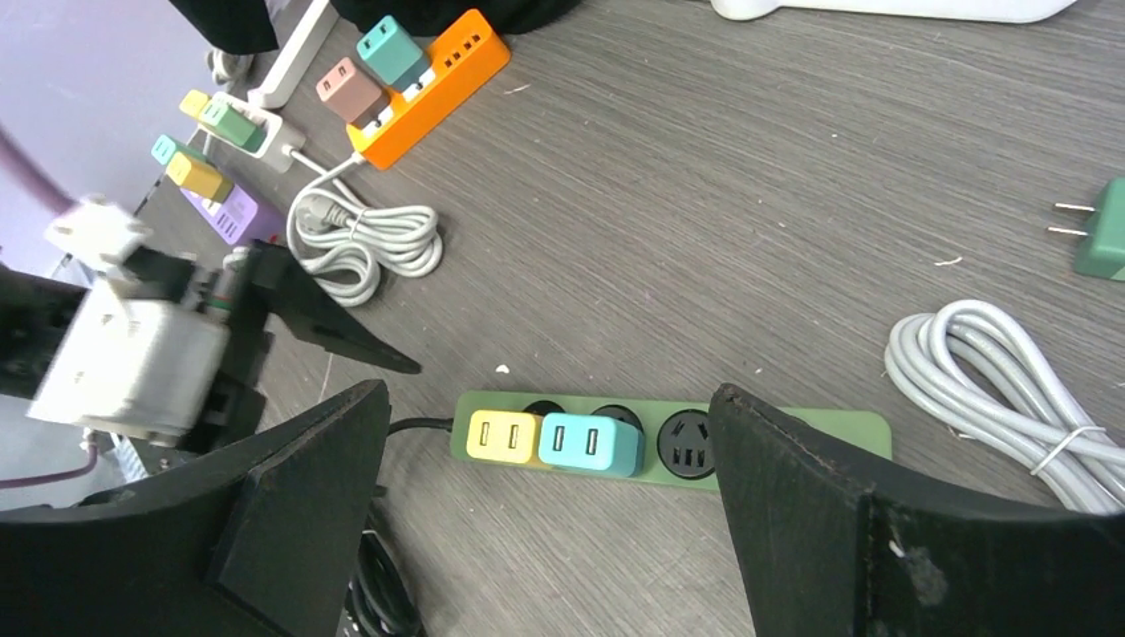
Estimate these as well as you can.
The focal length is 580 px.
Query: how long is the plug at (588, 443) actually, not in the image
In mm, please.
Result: Around 51 millimetres long.
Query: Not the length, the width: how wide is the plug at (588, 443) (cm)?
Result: I'd estimate 2.6 centimetres.
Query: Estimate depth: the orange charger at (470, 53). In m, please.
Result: Roughly 0.474 metres from the viewpoint.
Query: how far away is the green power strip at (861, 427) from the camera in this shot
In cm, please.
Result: Close to 28.7 centimetres.
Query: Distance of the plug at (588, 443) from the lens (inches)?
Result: Around 10.9 inches.
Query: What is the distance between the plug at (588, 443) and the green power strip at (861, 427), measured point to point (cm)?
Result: Around 13.9 centimetres, point to point.
